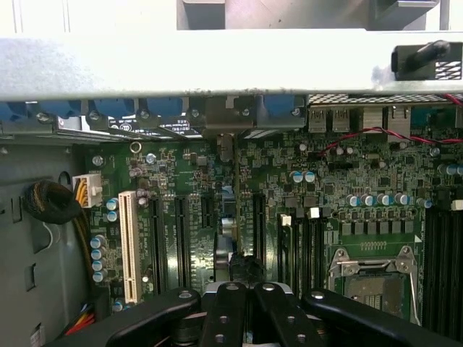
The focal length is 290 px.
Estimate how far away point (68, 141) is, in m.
0.177
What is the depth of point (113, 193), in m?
0.225
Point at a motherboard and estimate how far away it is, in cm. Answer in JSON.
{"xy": [273, 207], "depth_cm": 23.0}
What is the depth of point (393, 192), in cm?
23.2
